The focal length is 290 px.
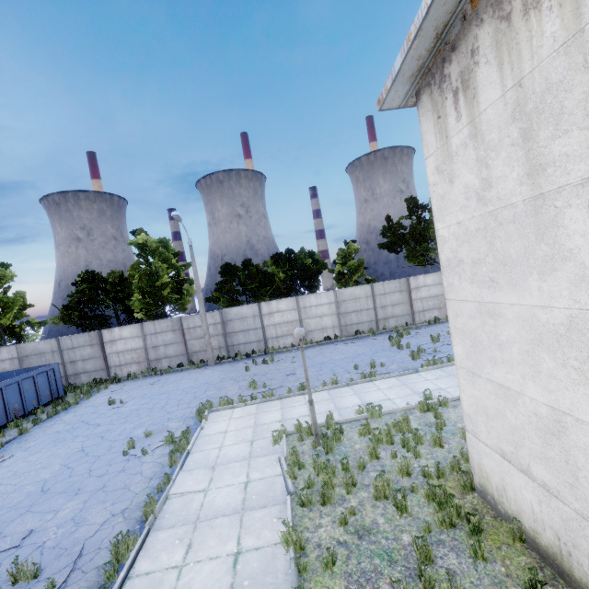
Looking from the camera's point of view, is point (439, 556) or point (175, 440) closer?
point (439, 556)

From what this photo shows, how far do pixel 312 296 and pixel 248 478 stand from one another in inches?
619

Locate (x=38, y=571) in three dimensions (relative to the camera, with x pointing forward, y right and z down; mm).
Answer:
(5648, -4916, 5322)

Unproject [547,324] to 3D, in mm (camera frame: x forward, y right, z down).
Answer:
(3711, 3183, 377)

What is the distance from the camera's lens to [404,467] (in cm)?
700

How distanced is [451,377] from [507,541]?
7.49m

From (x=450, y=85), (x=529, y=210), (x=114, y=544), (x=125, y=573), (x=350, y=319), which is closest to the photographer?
(x=529, y=210)

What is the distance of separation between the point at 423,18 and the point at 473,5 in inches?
24.6

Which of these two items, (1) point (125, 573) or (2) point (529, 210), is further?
(1) point (125, 573)

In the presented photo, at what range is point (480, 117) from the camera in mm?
4195

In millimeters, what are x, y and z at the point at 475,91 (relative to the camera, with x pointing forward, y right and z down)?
(4215, 2588, -2904)

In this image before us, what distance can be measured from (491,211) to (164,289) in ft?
68.5

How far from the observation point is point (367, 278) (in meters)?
26.9

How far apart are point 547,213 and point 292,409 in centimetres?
1002

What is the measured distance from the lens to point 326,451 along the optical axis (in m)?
7.96

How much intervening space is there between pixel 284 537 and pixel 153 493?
4.32 metres

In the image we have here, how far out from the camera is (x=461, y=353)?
561 cm

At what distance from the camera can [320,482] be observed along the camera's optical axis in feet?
22.9

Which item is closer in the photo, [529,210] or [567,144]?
[567,144]

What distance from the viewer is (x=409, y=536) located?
523 centimetres

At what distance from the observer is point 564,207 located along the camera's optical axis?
10.7 feet

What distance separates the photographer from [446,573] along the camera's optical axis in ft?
13.5

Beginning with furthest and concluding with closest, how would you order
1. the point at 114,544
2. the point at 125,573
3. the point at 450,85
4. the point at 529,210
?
the point at 114,544, the point at 125,573, the point at 450,85, the point at 529,210
